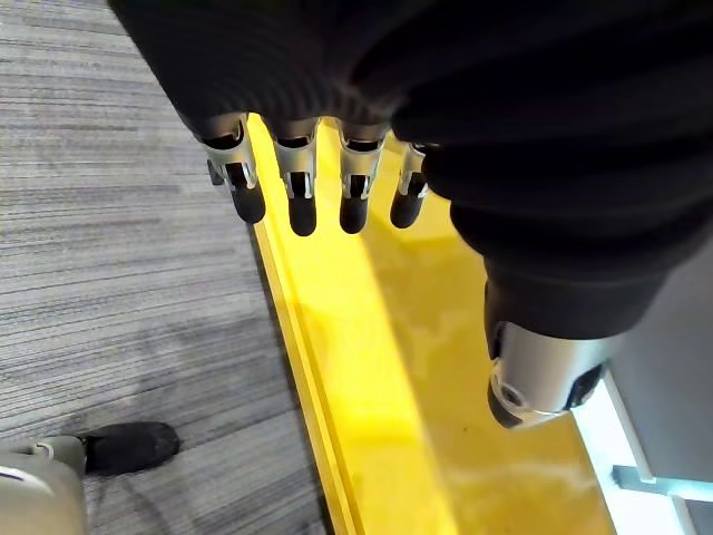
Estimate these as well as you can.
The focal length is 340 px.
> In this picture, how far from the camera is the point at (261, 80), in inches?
About 2.6 inches.
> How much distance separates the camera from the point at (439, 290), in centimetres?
The point at (439, 290) sits about 50.2 centimetres away.
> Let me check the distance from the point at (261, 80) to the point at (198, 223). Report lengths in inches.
Somewhere around 23.5 inches.
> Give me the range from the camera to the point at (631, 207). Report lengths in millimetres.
I'd say 50 millimetres.
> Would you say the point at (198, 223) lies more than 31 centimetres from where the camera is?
yes
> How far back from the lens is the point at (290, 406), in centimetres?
Looks like 57.4 centimetres.
